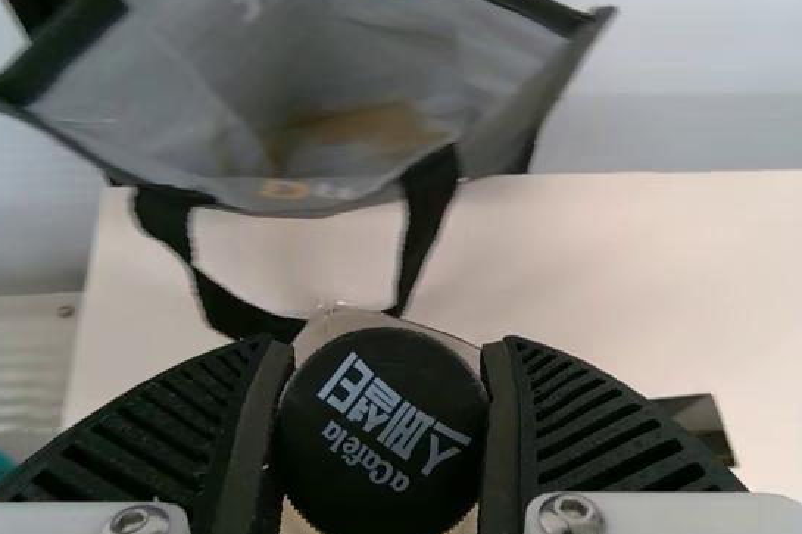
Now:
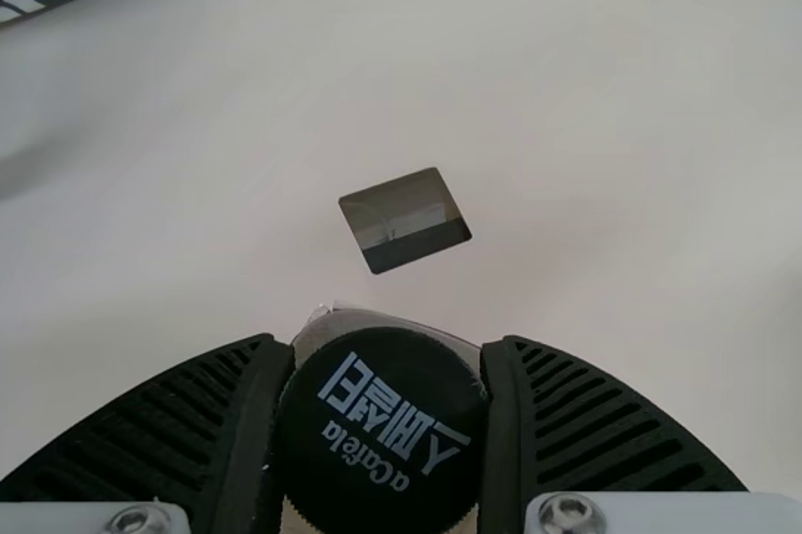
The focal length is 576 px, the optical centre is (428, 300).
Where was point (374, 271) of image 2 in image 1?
hidden
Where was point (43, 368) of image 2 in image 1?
hidden
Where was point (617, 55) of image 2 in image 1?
out of view
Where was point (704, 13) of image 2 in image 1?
out of view
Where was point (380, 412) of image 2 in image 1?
moved
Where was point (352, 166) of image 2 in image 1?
[643, 375]
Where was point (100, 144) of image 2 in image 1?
[454, 307]
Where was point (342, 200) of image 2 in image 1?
hidden
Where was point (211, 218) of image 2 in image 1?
hidden
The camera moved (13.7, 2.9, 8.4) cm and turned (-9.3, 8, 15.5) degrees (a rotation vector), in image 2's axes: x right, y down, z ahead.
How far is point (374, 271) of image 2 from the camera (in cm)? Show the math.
In image 1: hidden, so can't triangulate
Depth by eye ≈ 30.8 cm
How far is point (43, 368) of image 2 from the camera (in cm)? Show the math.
In image 1: hidden, so can't triangulate
Depth by eye ≈ 27.1 cm
